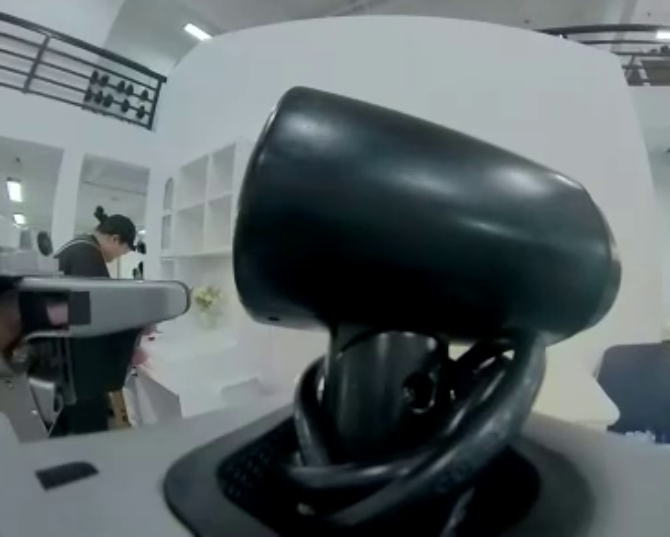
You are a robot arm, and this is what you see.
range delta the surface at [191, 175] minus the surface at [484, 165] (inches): 58.9
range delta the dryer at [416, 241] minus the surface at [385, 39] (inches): -39.3
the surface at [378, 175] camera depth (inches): 2.6
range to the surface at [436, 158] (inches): 2.8
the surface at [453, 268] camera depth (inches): 2.8
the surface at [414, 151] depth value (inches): 2.8
